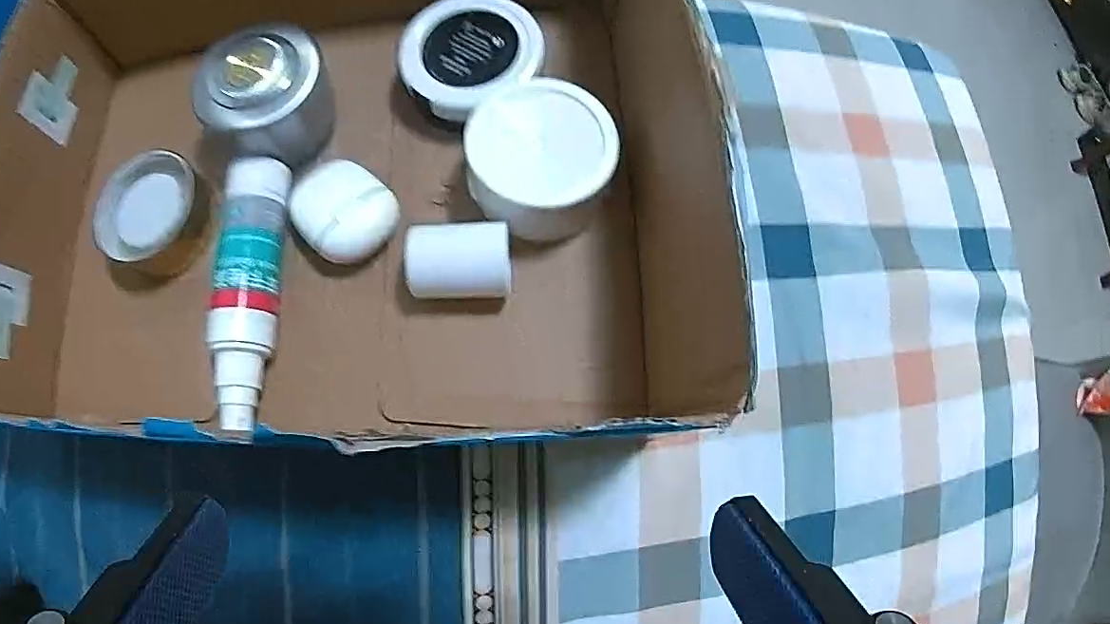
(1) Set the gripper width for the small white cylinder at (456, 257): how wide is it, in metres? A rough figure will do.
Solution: around 0.03 m
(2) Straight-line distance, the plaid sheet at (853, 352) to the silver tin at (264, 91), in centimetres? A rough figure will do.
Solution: around 31 cm
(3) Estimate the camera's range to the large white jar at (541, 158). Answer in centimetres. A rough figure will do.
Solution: around 24 cm
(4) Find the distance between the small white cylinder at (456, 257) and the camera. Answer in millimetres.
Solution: around 242 mm
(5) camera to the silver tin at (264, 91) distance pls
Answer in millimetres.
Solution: around 245 mm
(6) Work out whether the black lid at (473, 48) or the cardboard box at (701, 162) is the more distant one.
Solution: the black lid
